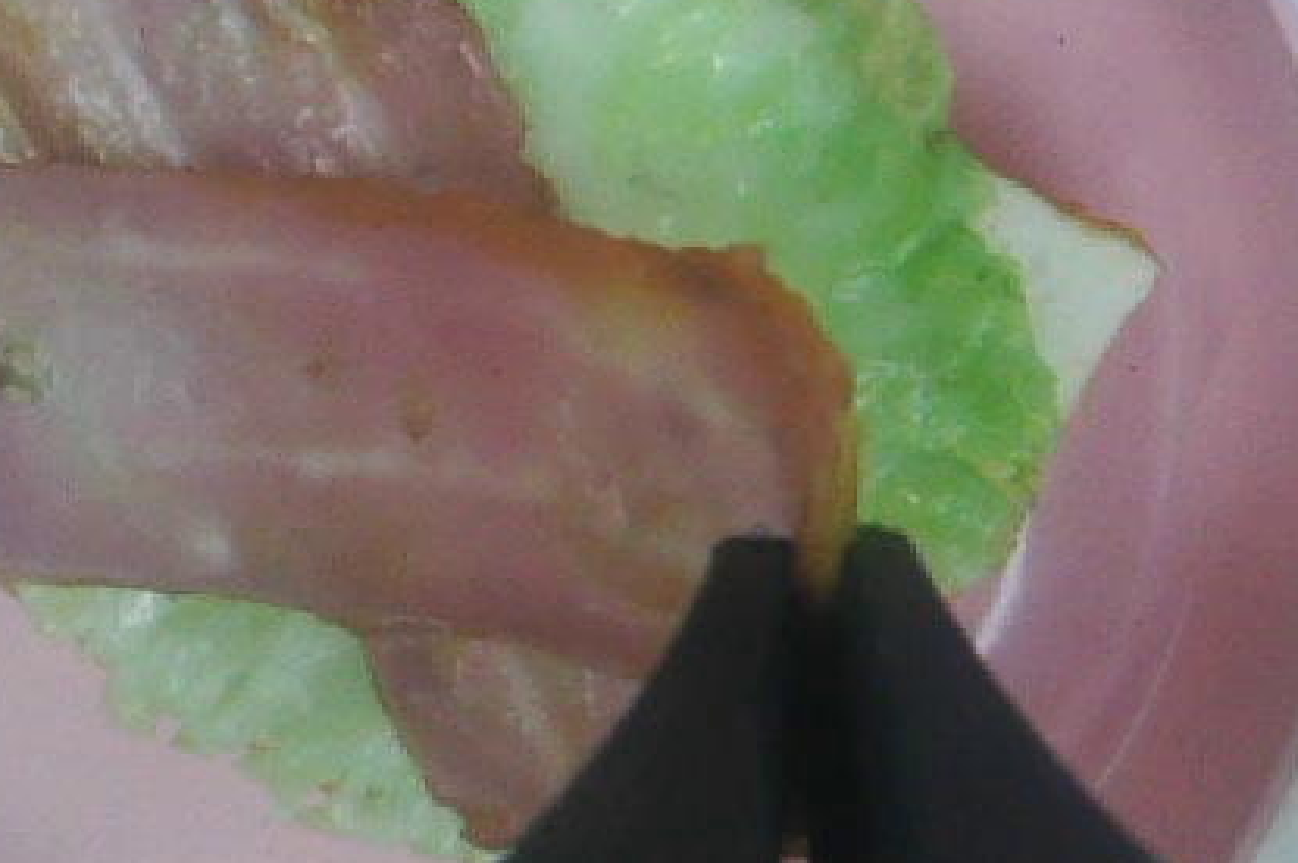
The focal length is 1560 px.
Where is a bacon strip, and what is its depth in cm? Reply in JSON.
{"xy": [364, 404], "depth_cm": 14.0}
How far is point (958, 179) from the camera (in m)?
0.19
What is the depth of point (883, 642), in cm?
9.9
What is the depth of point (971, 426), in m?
0.19
